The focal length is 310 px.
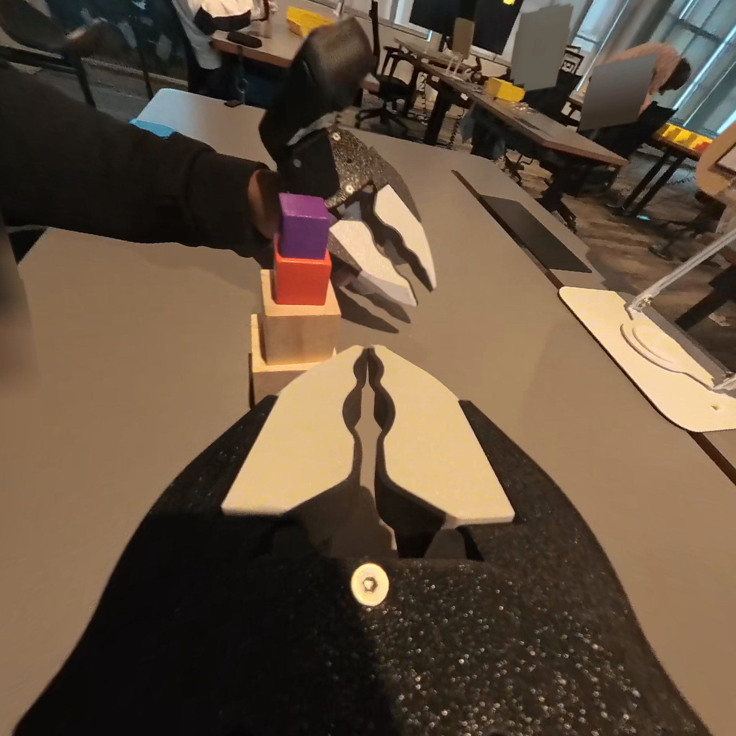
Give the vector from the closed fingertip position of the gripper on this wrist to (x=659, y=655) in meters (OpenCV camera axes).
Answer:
(0.165, 0.173, 0.032)

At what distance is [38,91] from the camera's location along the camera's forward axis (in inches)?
10.12

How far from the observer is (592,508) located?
226 millimetres

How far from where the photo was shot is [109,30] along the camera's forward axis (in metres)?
0.389

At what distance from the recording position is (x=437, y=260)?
413 mm

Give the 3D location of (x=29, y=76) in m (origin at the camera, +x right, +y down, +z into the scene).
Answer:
(-0.291, -0.251, 0.266)

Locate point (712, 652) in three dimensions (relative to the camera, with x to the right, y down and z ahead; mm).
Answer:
(203, 167, 182)

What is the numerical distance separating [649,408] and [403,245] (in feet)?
0.982

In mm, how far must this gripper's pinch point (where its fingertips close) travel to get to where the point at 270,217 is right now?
207

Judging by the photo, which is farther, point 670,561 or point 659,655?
point 670,561

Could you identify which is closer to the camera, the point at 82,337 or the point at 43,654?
the point at 43,654

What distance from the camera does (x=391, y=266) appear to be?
254 millimetres

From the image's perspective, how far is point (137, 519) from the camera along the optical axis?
0.527 ft

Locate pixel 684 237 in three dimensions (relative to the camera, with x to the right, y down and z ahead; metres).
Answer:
(3.885, -1.604, 3.796)

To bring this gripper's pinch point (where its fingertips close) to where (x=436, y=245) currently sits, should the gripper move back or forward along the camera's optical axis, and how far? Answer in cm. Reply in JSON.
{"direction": "forward", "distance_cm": 29.6}

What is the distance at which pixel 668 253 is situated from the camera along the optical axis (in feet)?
10.714

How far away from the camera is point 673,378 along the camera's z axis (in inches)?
13.77

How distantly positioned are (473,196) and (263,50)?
1.468 metres

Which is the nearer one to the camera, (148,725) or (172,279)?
(148,725)

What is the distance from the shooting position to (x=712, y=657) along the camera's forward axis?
7.09 inches

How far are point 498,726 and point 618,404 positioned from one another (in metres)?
0.357

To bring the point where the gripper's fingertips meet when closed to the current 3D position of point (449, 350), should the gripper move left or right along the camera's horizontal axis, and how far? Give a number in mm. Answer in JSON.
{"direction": "right", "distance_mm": 80}

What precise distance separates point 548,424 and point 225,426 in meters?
0.259

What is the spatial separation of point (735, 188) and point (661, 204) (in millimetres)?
6132

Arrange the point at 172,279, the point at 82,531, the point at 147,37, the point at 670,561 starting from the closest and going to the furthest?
the point at 82,531
the point at 670,561
the point at 172,279
the point at 147,37

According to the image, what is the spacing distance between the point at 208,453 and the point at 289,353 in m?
0.105

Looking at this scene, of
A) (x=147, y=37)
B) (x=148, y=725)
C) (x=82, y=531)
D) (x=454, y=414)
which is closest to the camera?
(x=148, y=725)
